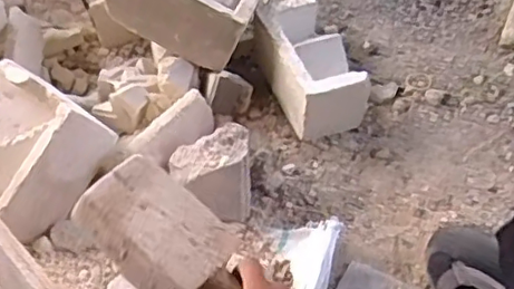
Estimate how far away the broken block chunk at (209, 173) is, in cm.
89.7
